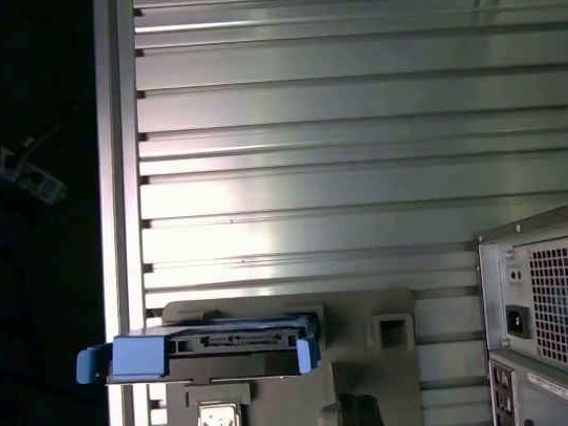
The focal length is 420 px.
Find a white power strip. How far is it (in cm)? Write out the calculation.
Pixel: (49, 189)
Edges: (22, 189), (35, 166)
Size in pixels = √((35 − 22)² + (189 − 166)²) = 26 px
Physical size ≈ 7.6 cm
Depth = focal length × physical size / size in pixels = 420 × 7.6 / 26 = 122.8 cm
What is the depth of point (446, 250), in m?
0.369
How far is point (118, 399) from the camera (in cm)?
35.9
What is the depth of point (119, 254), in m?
0.369
